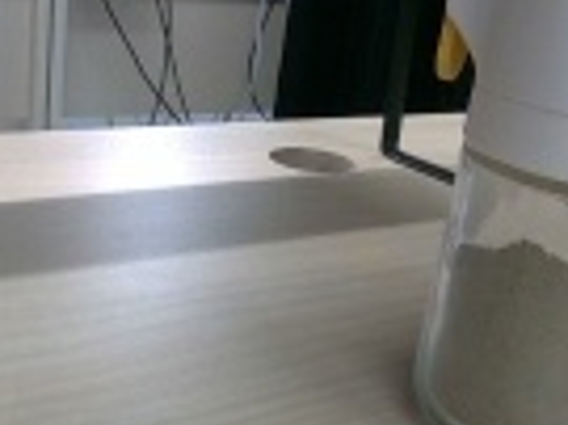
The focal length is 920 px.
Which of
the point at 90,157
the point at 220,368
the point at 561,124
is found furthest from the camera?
the point at 90,157

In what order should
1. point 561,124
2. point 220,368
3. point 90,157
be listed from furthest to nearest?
point 90,157, point 220,368, point 561,124

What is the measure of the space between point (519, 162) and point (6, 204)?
21.6cm

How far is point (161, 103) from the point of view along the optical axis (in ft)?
5.313

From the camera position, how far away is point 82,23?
147.7 centimetres

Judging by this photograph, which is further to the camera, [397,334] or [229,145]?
[229,145]

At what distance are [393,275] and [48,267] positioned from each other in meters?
0.118

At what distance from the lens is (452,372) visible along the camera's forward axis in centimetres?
20.3

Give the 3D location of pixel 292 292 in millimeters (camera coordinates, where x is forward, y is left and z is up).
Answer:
(295, -2, -26)

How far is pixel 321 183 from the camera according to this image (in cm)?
41.9

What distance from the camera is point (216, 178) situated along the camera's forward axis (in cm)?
40.1

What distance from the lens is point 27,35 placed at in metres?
1.431

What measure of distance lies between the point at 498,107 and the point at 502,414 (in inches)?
2.62

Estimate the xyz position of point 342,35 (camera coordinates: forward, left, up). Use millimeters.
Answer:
(1484, -91, 280)

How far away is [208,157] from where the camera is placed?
43.5 centimetres

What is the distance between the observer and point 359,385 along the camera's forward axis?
24.1 cm

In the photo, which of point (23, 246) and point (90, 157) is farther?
point (90, 157)

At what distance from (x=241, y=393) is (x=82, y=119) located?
4.469ft

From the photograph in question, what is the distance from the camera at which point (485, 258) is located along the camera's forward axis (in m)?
0.191

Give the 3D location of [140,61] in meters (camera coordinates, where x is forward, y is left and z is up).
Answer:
(1.563, 0.246, 0.258)

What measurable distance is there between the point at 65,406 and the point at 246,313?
7.6 centimetres
